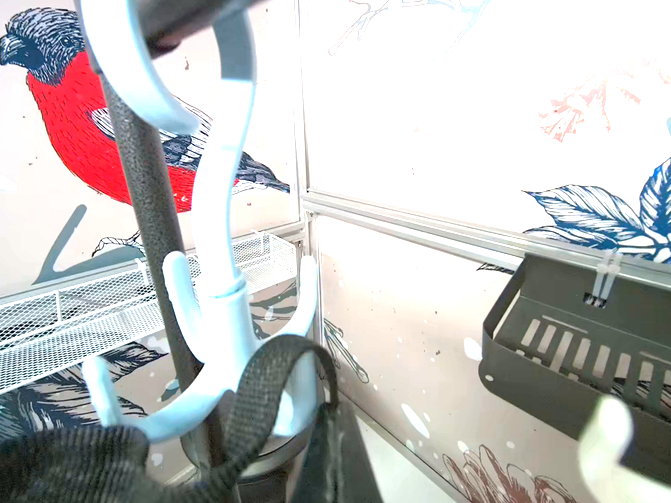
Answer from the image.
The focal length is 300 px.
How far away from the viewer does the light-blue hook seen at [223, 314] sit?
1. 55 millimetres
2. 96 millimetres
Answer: 2.
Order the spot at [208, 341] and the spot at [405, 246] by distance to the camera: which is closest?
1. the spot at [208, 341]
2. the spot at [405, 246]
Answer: 1.
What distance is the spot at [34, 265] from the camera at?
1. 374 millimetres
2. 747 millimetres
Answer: 1.
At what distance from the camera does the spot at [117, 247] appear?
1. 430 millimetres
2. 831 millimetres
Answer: 1.
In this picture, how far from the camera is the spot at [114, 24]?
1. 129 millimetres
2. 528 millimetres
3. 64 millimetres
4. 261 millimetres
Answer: 3.
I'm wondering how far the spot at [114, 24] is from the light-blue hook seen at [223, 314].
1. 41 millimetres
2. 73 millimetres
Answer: 2.
